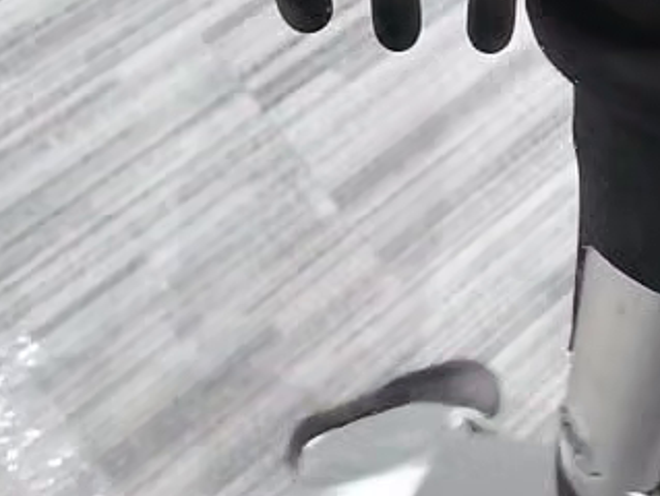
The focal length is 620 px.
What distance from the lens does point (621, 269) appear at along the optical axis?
7.4 centimetres

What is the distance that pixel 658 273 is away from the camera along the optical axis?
6.9cm

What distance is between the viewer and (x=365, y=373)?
17.85 inches

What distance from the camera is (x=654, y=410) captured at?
0.083 metres

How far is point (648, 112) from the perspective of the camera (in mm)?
57

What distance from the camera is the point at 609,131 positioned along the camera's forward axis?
0.063m

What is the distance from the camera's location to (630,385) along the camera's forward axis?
8.3 cm

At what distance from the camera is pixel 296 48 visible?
500 mm

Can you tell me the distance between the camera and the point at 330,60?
1.628 feet
